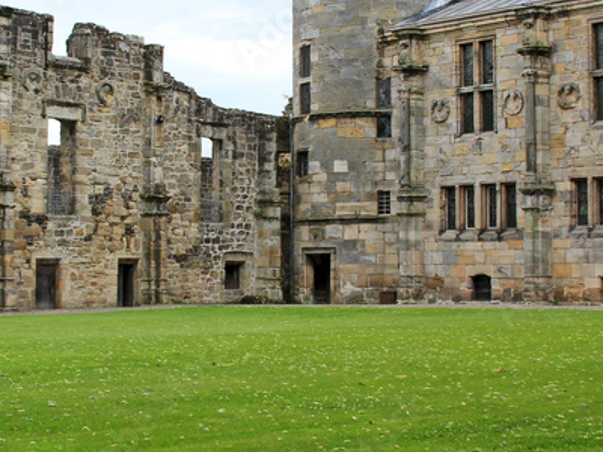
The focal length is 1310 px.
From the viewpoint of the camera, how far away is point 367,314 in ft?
98.4

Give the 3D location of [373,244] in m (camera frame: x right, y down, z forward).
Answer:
(2.19, 0.57, 40.48)

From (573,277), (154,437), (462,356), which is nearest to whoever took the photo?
(154,437)

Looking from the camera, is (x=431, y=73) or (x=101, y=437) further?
(x=431, y=73)

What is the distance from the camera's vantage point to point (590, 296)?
1387 inches

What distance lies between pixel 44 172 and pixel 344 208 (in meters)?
9.66

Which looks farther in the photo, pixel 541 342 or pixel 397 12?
pixel 397 12

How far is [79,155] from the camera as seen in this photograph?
37378mm

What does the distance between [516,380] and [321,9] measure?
2849 cm

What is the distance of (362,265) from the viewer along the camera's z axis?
133 ft

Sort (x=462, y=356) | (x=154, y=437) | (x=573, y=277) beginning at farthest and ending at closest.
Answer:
(x=573, y=277)
(x=462, y=356)
(x=154, y=437)

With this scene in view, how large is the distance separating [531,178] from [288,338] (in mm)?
17213

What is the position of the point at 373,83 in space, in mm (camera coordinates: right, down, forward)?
(2208, -4409, 40567)

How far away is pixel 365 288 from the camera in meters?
40.4

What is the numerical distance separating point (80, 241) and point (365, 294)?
8.94m

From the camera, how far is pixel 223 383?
1344cm

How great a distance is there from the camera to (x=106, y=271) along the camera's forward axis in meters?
38.1

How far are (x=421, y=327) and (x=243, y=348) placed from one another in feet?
19.5

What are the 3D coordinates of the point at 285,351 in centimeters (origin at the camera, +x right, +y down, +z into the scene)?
(-22, 168, 1760)

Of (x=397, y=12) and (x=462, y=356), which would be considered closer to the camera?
(x=462, y=356)

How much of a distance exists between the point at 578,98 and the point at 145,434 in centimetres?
2745

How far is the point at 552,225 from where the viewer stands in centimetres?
3620

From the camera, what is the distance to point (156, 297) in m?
39.3
